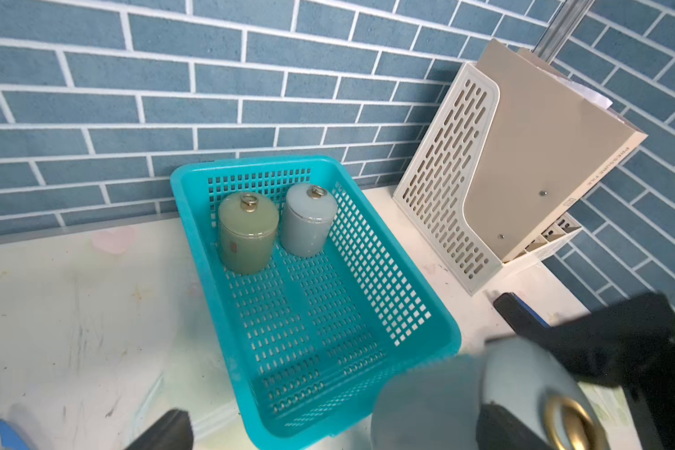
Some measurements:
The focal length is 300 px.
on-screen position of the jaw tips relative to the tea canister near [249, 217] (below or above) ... Below
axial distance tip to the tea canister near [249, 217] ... 31.0 centimeters
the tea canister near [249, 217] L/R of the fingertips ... Left
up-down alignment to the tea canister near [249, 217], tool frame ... 7.0 centimeters down
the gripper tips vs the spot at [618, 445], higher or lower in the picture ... Higher
